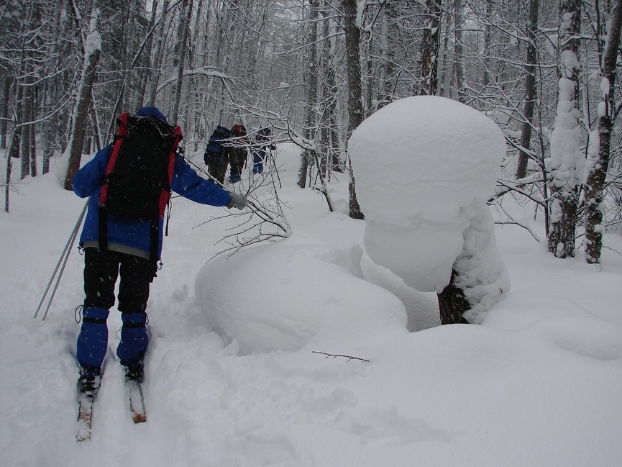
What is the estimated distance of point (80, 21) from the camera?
31.8 ft

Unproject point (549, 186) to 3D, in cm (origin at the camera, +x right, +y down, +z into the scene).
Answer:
(357, -71, 551)

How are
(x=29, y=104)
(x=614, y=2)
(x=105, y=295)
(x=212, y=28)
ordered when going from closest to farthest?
1. (x=105, y=295)
2. (x=614, y=2)
3. (x=29, y=104)
4. (x=212, y=28)

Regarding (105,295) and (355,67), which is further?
(355,67)

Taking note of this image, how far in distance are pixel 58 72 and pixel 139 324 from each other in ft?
32.7

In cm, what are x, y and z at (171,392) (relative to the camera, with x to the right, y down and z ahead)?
(-83, 94, 219)

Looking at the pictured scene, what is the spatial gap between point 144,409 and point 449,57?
1657 centimetres

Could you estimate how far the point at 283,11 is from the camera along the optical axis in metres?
17.3

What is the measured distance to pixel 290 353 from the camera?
2360 millimetres

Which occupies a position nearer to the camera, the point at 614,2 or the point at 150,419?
the point at 150,419

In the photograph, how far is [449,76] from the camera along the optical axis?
73.0 ft

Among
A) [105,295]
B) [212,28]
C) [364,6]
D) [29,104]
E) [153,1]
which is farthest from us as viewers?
[212,28]

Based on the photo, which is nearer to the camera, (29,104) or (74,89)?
(74,89)

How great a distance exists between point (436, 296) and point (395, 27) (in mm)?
10763

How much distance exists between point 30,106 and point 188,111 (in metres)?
6.52

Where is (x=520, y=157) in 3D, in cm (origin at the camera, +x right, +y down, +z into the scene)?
(710, -259, 1251)

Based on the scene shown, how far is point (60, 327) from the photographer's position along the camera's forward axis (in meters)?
3.17

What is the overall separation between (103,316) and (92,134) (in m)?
22.2

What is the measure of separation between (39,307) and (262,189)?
9.56 metres

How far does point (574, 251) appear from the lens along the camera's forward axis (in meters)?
5.32

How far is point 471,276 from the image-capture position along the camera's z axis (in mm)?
3036

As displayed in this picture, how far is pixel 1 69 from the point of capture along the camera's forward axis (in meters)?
18.5

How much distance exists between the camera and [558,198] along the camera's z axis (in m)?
5.35
